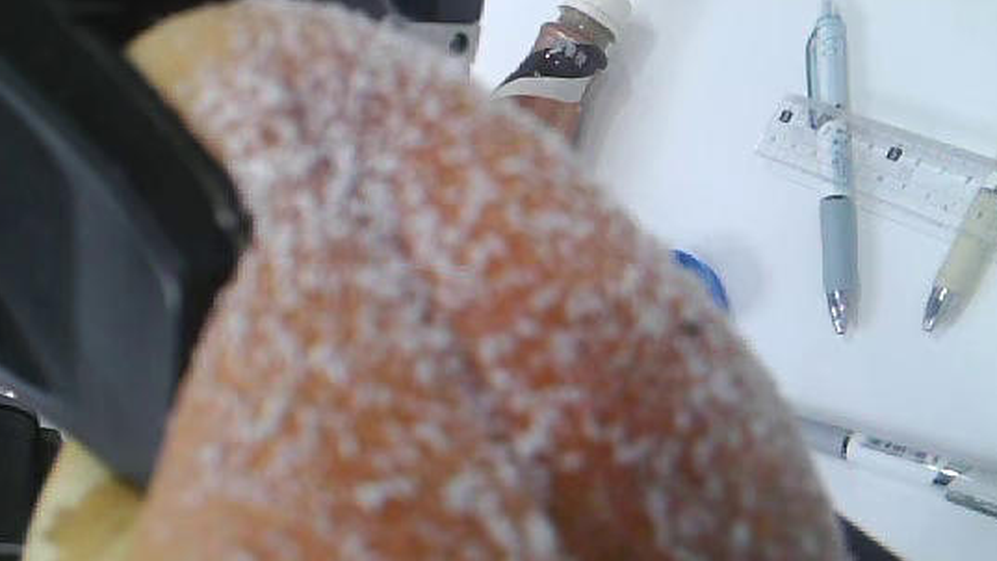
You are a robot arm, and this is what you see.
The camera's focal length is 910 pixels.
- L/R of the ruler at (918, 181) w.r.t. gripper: right
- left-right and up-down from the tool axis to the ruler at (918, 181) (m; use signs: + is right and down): (0.178, 0.026)
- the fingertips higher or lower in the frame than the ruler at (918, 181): lower
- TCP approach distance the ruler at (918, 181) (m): 0.241
